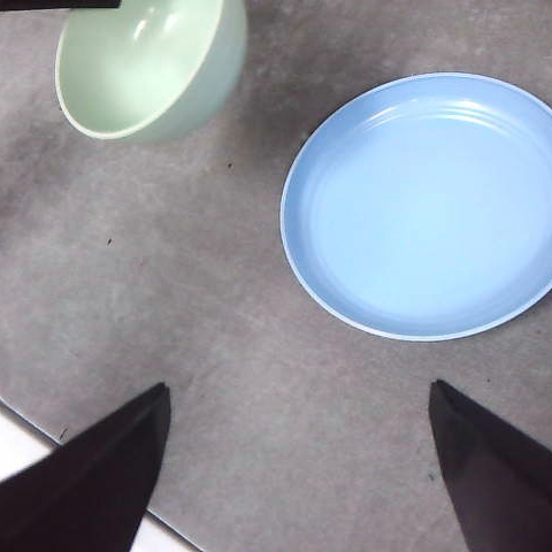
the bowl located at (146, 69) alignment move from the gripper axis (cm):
left: 10.6, then up: 7.4
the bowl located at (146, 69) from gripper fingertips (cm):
31.1
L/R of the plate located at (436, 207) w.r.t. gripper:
right
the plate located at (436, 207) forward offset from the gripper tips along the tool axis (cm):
25.2
